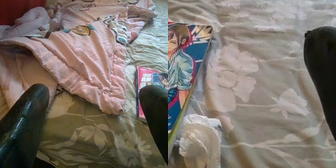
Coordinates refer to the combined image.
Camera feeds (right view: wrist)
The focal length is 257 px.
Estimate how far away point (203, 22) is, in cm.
40.6
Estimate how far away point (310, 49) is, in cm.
9.4
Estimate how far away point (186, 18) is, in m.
0.411
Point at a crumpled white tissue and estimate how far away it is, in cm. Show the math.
Position in the image: (201, 147)
Edge pixels: (179, 151), (221, 151)
Size in the image = 221 - 179 = 42 px
Real size ≈ 4.5 cm
Distance from the camera = focal length · real size / size in the image = 257 · 4.5 / 42 = 27.5 cm
